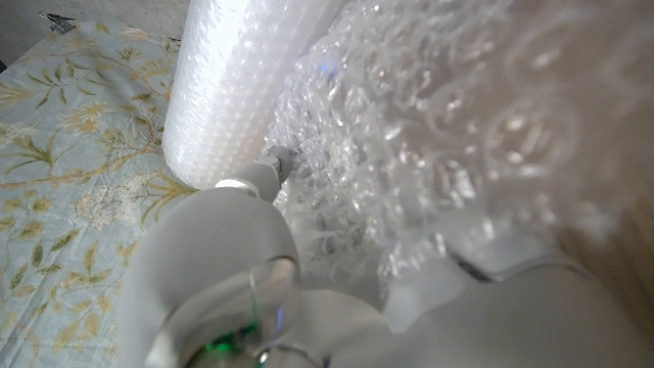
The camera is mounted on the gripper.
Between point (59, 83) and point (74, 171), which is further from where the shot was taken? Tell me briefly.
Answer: Point (59, 83) is further away.
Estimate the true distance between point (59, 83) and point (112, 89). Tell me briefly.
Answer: The distance is about 11.7 cm.
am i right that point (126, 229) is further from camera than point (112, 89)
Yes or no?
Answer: No
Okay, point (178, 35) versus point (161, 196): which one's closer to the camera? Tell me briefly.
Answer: Point (161, 196) is nearer.
